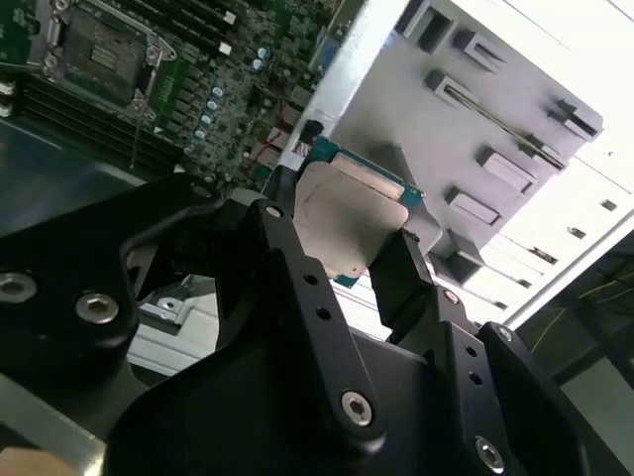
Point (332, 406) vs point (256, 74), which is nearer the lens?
Point (332, 406)

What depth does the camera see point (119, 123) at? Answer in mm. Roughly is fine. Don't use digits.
Three hundred forty-four millimetres

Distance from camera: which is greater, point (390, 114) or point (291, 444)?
Point (390, 114)

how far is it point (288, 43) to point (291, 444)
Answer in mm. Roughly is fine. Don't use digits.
Three hundred nine millimetres

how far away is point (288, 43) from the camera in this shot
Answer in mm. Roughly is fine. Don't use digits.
Three hundred nine millimetres

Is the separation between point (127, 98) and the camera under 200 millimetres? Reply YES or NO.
NO

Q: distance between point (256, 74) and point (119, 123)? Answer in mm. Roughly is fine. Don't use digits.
One hundred thirty millimetres

